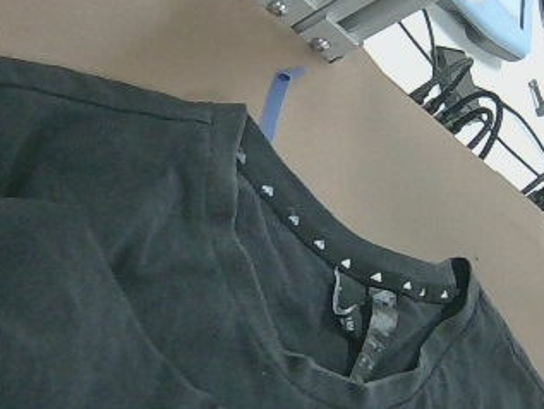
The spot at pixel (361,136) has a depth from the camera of 45.1 centimetres.
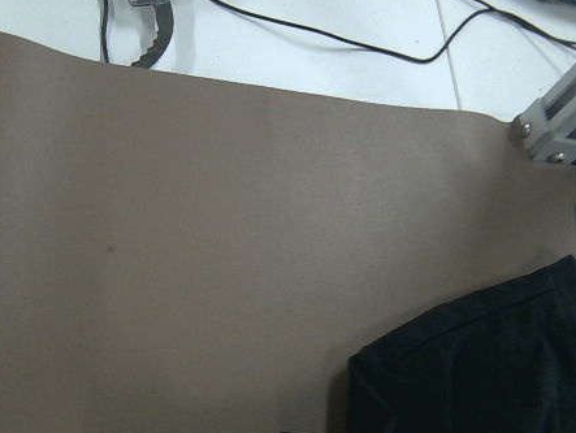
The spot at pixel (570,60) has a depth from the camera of 63.4 centimetres.
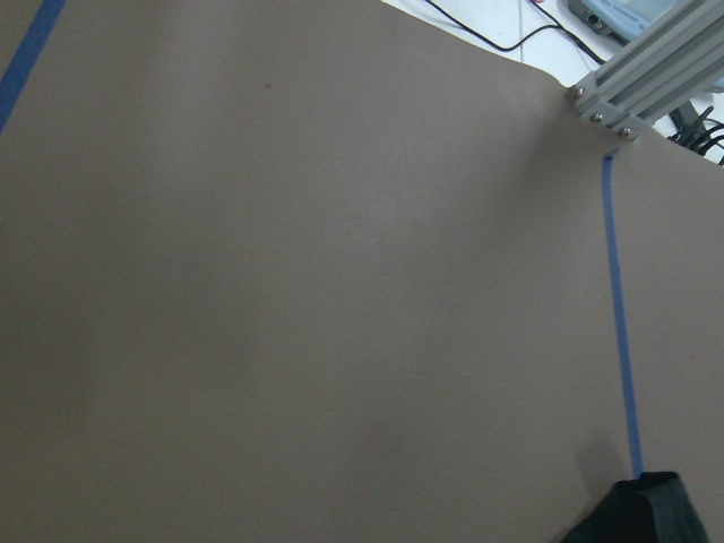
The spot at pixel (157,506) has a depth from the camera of 22.3 centimetres.
